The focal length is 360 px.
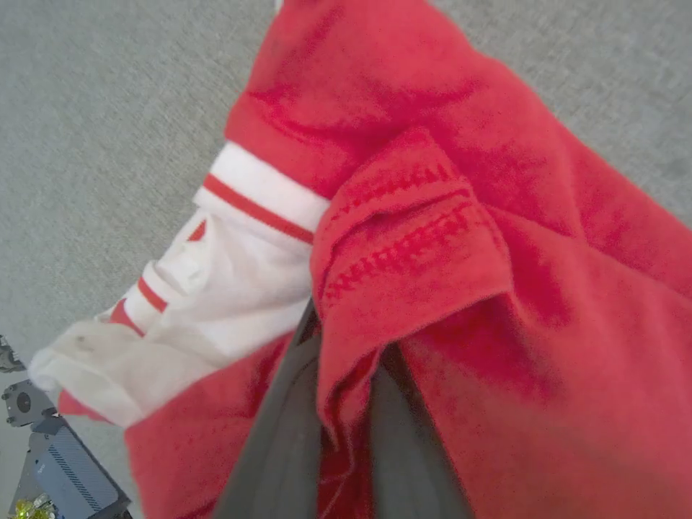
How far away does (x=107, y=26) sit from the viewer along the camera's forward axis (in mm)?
119

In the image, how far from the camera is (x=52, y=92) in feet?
0.412

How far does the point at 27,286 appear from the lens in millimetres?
134

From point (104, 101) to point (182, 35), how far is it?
0.037 metres

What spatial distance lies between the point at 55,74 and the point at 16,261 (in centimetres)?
7.5

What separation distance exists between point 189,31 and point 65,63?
53mm

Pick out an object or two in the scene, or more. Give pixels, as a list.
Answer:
- jersey (517, 324)

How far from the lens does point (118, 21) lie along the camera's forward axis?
0.119 metres

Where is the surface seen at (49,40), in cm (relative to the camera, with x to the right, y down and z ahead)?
(-11.2, -8.3, 12.4)

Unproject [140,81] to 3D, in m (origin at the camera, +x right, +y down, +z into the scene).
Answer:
(-0.071, -0.062, 0.118)

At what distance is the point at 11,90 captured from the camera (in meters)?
0.131

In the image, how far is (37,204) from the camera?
129 millimetres

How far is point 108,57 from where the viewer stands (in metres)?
0.120

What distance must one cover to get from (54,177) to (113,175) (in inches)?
1.12

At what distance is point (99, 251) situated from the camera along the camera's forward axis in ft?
0.408
